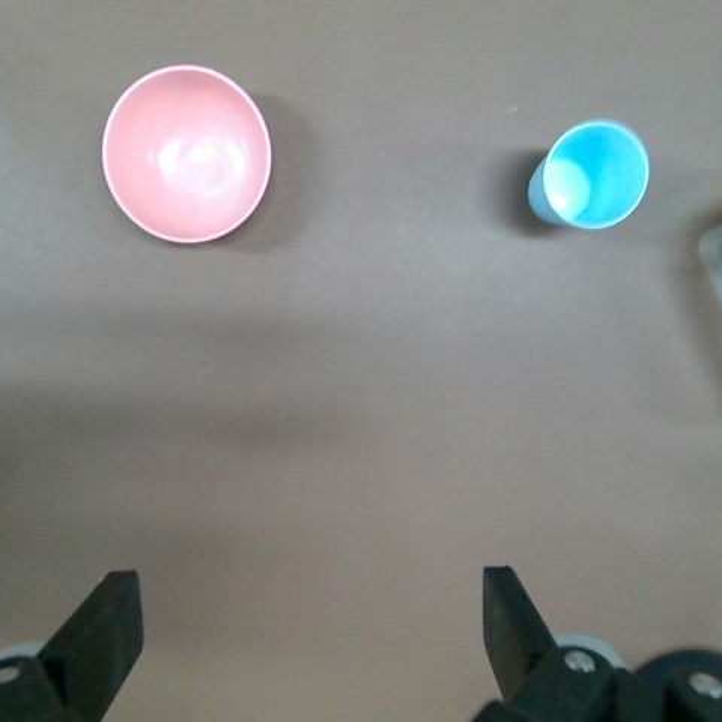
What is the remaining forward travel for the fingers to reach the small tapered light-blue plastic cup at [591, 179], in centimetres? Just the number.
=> 34.1
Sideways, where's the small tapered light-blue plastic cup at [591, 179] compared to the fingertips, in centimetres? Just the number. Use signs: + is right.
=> 21.4
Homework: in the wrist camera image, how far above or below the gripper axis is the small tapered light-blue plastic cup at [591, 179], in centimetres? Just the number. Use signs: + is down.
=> -17.5
